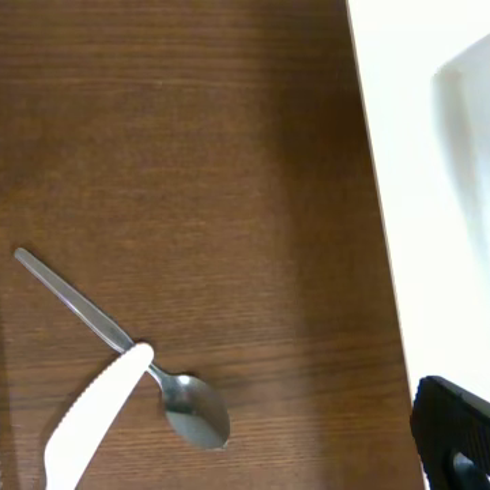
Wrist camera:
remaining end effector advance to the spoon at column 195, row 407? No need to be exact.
87mm
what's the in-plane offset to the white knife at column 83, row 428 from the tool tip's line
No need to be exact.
60mm left, then 104mm down
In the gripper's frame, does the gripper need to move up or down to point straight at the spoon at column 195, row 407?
down
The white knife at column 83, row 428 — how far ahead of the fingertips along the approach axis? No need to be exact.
85mm
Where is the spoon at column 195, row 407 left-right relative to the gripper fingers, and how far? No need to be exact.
5mm left
